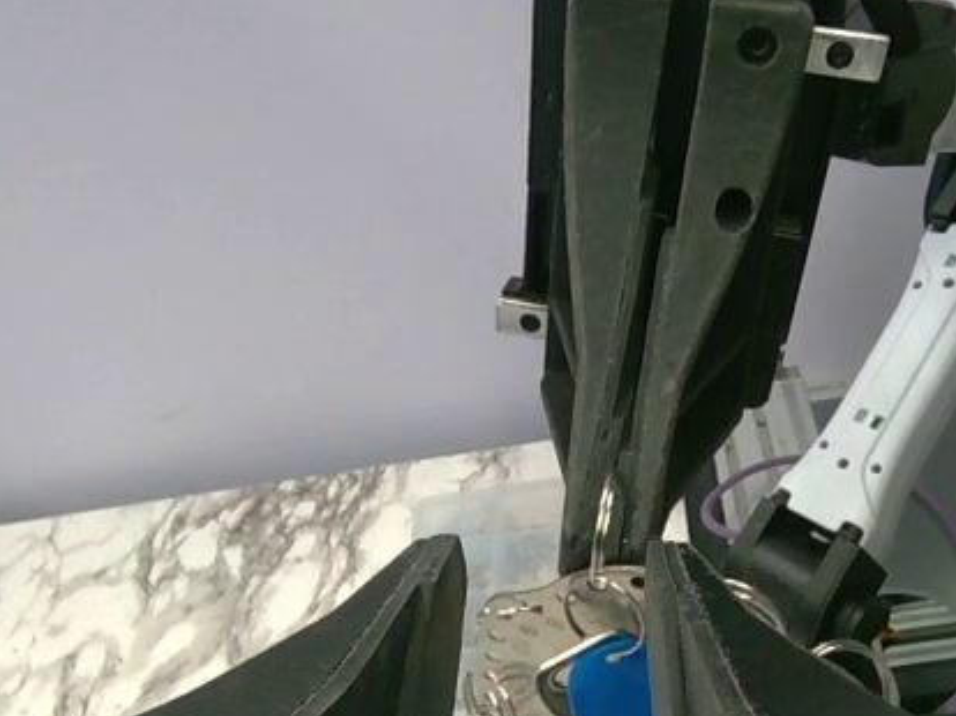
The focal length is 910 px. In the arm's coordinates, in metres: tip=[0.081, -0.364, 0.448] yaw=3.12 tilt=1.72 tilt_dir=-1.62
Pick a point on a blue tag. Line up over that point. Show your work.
Blue tag: at (610, 677)
Where the gripper would land: (603, 712)
Offset right in the picture: about 0.002 m
Offset up in the picture: about 0.004 m
Picture right, in the arm's axes = (cos(yaw), sin(yaw)) = (cos(3.12), sin(3.12)) = (-1.000, 0.022)
Picture up, in the arm's axes = (-sin(yaw), cos(yaw)) = (-0.022, -1.000)
Move = offset right * picture right + offset up * picture up = 0.002 * (-1.000, 0.022) + 0.004 * (-0.022, -1.000) = (-0.002, -0.004) m
Goal = tip + move = (0.081, -0.364) + (-0.002, -0.004) = (0.079, -0.368) m
Length of the move = sqrt((-0.002)^2 + (-0.004)^2) = 0.004 m
Lined up before moving (within 0.02 m)? 0.004 < 0.02, so yes
